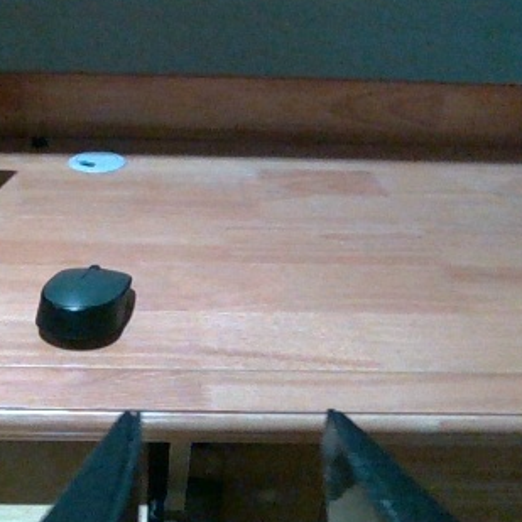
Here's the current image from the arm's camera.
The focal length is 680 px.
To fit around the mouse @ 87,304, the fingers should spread 62 mm.
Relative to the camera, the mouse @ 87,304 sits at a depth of 446 mm.
